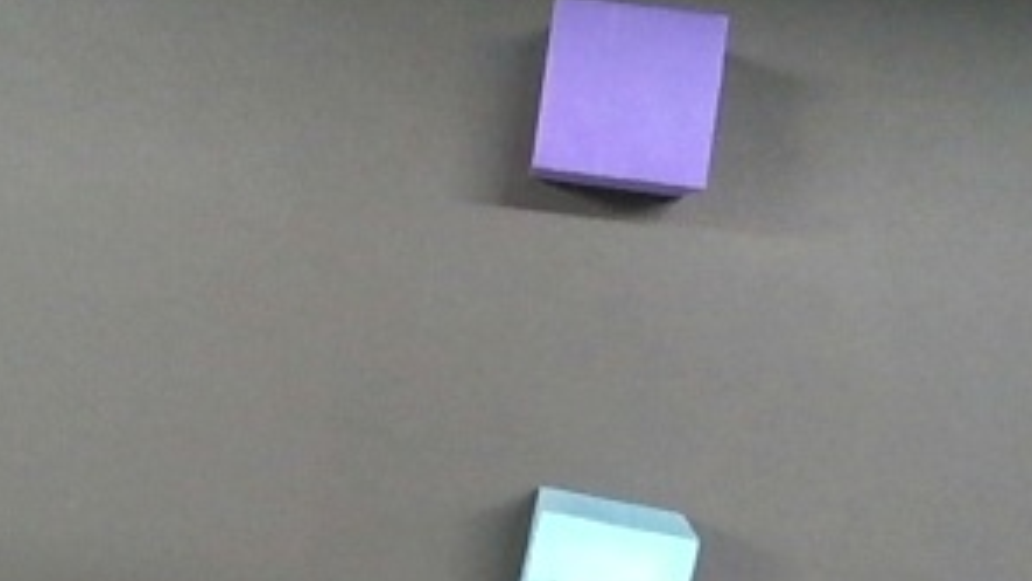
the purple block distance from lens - 463 millimetres
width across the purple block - 60 millimetres
